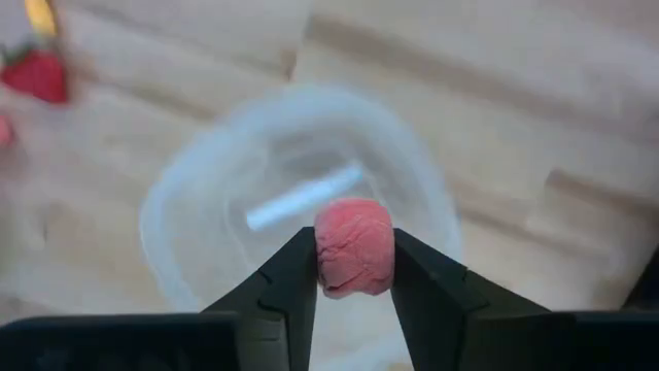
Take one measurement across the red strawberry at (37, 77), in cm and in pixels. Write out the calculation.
Actual size ≈ 3.0 cm
Opposite edges: (31, 94), (47, 51)
Size in the image = √((47 − 31)² + (94 − 51)²) = 46 px
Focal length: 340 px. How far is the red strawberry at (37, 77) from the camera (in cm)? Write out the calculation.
Depth = focal length × actual size ÷ size in the image = 340 × 3.0 ÷ 46 = 22.2 cm
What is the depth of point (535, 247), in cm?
23.9
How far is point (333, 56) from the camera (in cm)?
21.1
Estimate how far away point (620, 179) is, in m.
0.225
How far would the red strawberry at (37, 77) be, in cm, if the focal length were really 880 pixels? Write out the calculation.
Depth = focal length × actual size ÷ size in the image = 880 × 3.0 ÷ 46 = 57.4 cm
